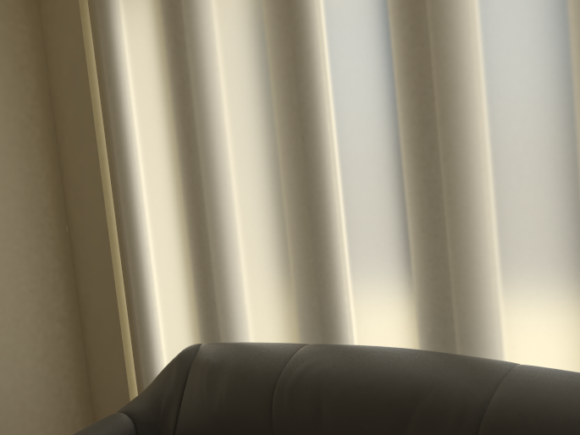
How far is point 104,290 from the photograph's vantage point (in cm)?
362

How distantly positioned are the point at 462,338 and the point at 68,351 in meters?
2.20

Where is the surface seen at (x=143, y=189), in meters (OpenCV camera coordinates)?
(-0.64, -0.12, 3.29)

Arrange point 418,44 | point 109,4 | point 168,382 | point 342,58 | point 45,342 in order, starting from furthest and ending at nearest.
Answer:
point 45,342
point 109,4
point 168,382
point 342,58
point 418,44

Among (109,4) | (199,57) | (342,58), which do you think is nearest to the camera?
(342,58)

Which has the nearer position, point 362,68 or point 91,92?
point 362,68

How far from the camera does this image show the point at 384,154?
7.96 ft

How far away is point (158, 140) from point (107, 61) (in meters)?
0.48

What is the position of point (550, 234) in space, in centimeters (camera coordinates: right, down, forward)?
(72, 5, 209)

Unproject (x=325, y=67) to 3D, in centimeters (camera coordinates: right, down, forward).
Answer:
(12, -50, 255)

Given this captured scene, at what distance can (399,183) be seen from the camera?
240cm

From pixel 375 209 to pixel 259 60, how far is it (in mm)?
722

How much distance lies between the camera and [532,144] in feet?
6.88

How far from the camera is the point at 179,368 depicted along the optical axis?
2.78 metres

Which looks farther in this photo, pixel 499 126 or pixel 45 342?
pixel 45 342

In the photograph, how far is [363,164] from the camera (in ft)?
8.16

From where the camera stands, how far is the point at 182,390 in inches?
107

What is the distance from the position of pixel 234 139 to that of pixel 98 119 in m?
0.96

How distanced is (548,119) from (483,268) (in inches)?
18.5

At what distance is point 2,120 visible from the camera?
354 cm

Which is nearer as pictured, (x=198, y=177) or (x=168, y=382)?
(x=168, y=382)

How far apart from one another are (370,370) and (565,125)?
862mm

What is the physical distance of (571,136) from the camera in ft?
6.64
